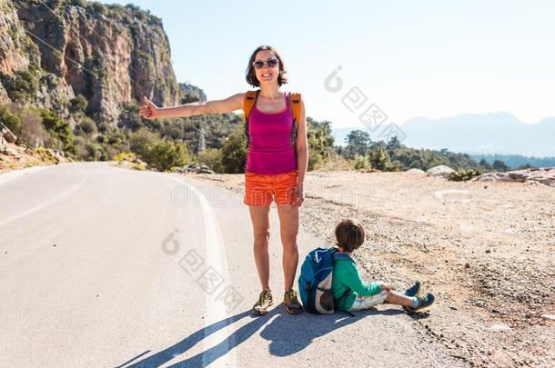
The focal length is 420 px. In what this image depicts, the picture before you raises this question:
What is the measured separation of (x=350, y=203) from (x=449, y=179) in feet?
27.7

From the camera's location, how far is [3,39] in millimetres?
65125

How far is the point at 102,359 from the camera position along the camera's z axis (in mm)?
2893

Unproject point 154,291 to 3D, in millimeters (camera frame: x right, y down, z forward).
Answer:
(-1233, 1073, 4227)

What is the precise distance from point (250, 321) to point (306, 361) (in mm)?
819

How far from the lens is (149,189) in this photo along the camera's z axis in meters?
14.4

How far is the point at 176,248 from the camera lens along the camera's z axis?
600 centimetres

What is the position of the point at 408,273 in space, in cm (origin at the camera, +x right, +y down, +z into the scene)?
(157, 108, 505)

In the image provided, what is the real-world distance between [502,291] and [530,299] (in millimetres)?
284

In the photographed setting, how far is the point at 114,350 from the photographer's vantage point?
9.89 feet

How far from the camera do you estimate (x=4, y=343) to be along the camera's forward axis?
10.1ft

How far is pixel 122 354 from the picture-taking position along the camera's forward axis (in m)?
2.95

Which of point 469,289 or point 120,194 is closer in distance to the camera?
point 469,289

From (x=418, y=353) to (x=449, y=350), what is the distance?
0.27 m

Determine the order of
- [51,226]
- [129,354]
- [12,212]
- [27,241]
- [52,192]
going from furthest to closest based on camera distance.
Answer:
[52,192], [12,212], [51,226], [27,241], [129,354]

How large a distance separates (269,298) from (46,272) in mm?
2706

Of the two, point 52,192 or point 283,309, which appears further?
point 52,192

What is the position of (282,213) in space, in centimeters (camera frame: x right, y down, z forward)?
(4, 26, 378)

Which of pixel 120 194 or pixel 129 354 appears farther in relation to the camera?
pixel 120 194

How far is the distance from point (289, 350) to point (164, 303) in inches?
56.8

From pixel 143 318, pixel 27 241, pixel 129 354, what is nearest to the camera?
pixel 129 354

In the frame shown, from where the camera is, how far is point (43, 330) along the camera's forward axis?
331 centimetres

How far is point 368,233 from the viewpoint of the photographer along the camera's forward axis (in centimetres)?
729
